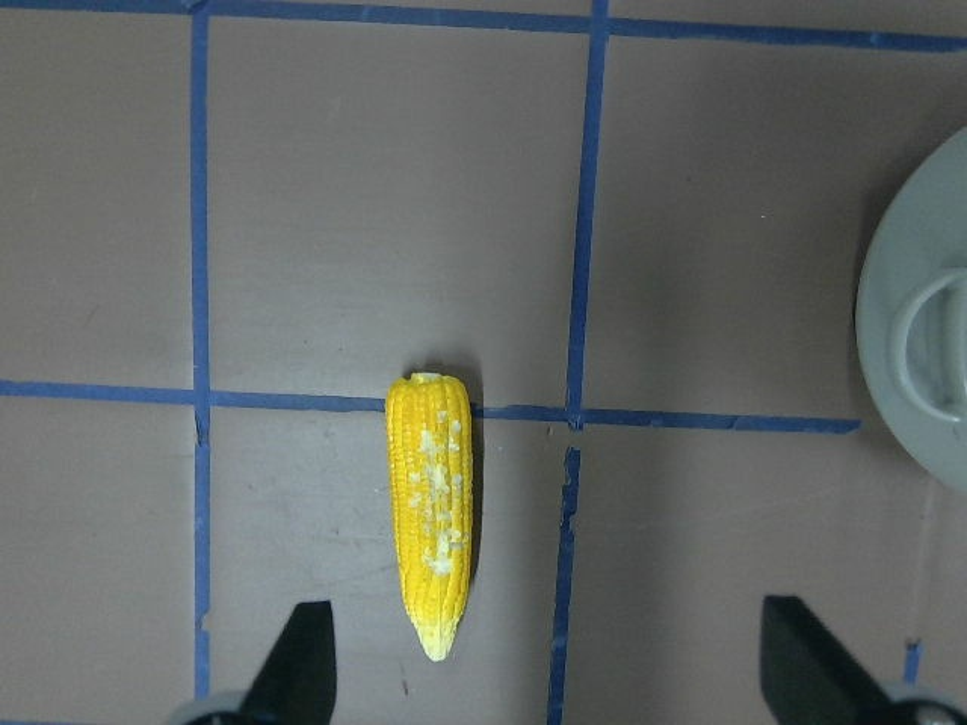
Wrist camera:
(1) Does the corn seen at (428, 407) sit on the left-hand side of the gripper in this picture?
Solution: Yes.
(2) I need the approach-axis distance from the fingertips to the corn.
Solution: Approximately 24.3 cm.
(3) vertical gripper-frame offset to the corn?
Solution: Up: 0.6 cm.
